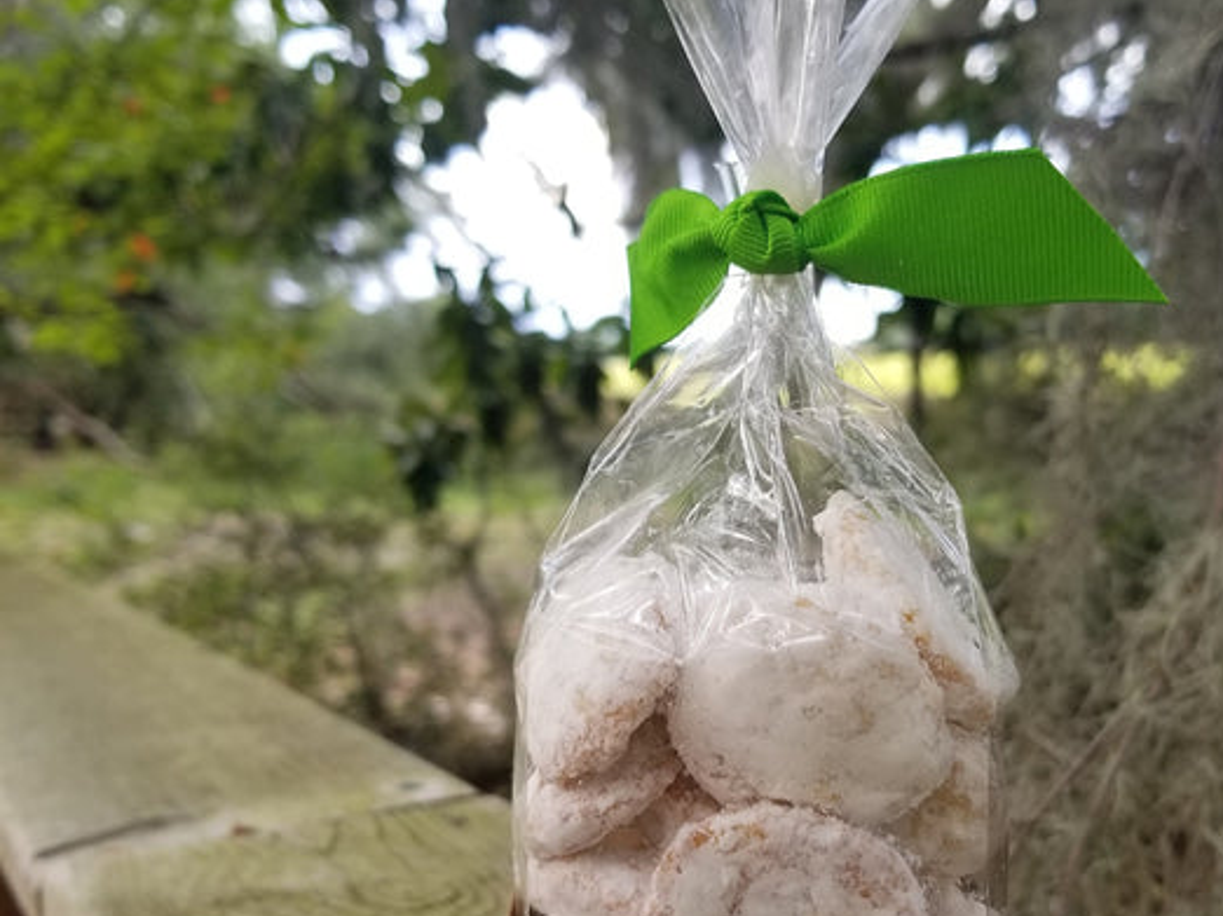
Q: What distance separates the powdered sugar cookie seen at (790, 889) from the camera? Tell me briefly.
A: 13.1 in from the camera.
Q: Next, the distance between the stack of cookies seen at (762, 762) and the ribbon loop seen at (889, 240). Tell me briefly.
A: It comes to 3.5 in.
